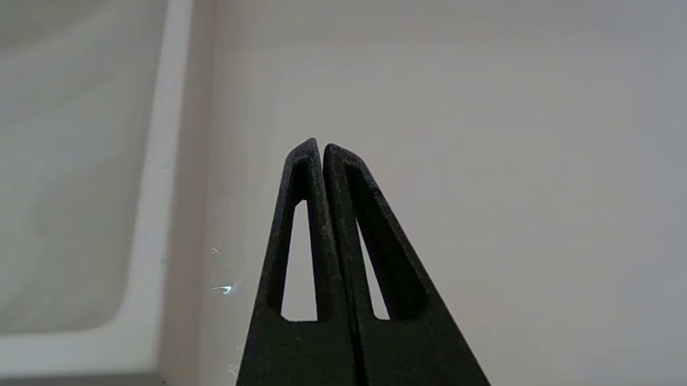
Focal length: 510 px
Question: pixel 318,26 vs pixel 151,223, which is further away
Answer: Pixel 318,26

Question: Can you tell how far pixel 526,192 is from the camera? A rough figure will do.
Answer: About 303 millimetres

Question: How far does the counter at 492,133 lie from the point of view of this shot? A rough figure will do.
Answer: About 324 millimetres

